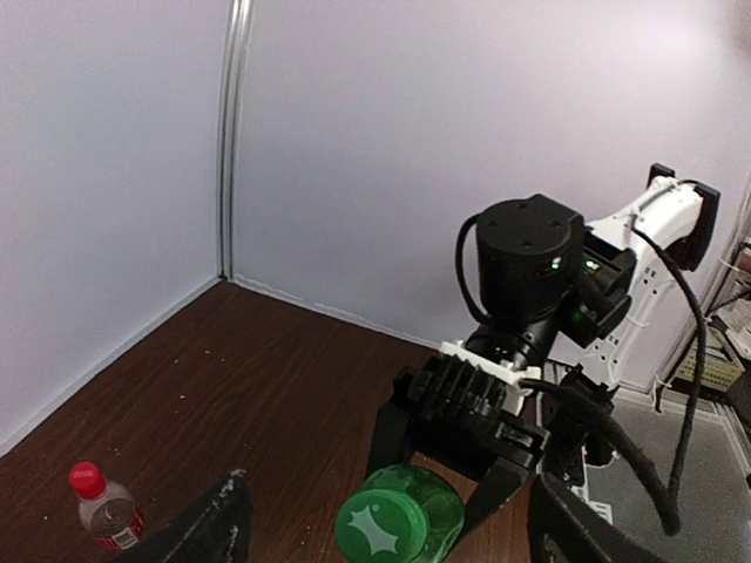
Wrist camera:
<question>Pushing it away from the image centre, which direction does the short bottle at (110, 516) go: left or right?</question>
<answer>left</answer>
<question>From the wrist camera's view, which side of the short bottle at (110, 516) faces away from the gripper: right or left?</question>
<answer>left</answer>
<question>Leaving out the nearer of the short bottle at (110, 516) and the cap at (381, 522) to the camera, is the cap at (381, 522) the one left?</question>
<answer>no</answer>
